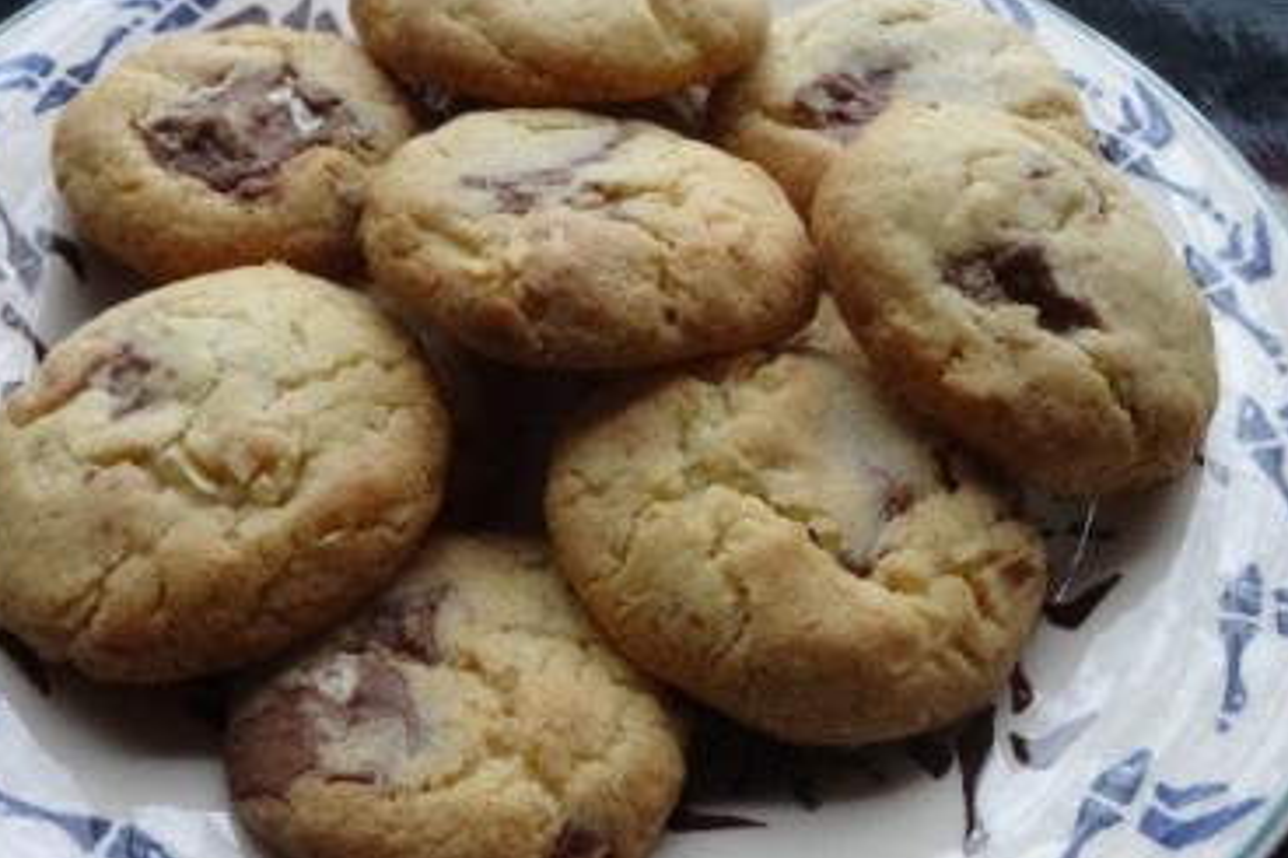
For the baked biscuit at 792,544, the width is 7.1 cm.
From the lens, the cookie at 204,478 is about 38.7 cm away.
